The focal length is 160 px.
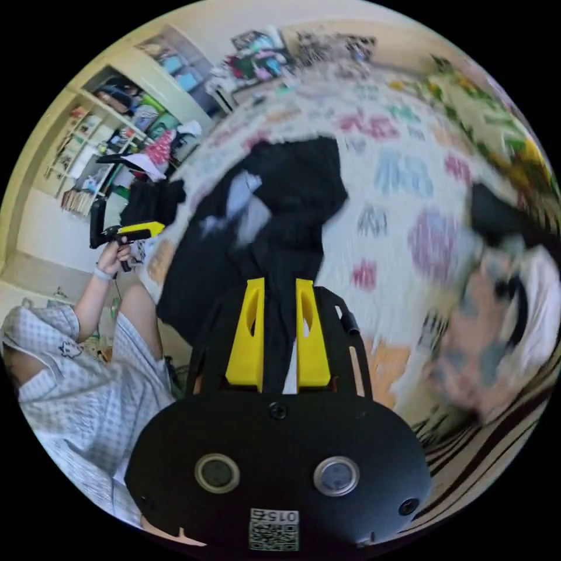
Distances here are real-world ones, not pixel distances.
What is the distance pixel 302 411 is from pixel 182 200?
2.292 ft

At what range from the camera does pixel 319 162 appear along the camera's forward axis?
0.307 m

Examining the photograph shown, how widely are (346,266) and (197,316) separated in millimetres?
337

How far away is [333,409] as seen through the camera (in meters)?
0.044

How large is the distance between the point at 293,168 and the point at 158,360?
0.654 metres

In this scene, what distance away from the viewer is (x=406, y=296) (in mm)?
213

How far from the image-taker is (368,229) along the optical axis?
0.255m

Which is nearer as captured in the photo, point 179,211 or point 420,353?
point 420,353

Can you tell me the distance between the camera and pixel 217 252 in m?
0.366

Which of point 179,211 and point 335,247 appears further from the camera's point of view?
point 179,211

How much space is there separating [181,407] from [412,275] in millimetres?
307

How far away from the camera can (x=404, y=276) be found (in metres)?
0.219

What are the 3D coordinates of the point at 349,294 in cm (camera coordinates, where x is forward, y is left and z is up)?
(24.9, -10.9, -1.4)

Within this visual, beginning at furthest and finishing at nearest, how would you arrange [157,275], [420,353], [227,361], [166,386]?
[157,275], [166,386], [420,353], [227,361]

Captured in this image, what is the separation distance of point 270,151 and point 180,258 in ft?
1.322

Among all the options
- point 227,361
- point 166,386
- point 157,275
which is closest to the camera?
point 227,361

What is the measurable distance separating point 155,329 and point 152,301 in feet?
0.328

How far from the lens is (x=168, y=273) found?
1.435 ft

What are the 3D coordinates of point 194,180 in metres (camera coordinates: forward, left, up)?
(0.520, 0.342, 0.412)

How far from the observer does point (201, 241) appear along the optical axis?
15.67 inches

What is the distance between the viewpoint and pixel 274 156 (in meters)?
0.365

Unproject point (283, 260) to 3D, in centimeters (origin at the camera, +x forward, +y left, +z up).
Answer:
(29.2, -0.4, 4.5)
